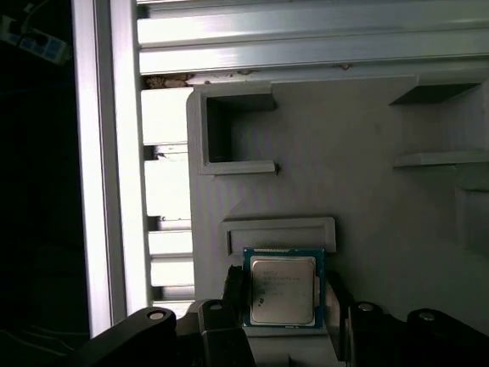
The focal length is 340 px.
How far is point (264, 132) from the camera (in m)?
0.180
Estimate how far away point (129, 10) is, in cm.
18.9
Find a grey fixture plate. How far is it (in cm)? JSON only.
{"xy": [373, 186], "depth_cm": 17.8}
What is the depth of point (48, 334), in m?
1.059
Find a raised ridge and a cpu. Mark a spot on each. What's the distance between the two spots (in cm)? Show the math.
Raised ridge: pixel (280, 235), depth ≈ 17.1 cm
Cpu: pixel (282, 288), depth ≈ 15.5 cm
Difference across the image ≈ 2.1 cm
Depth difference = 17.1 - 15.5 = 1.6 cm
Distance = √(difference across the image² + depth difference²) = √(2.1² + 1.6²) = 2.6 cm
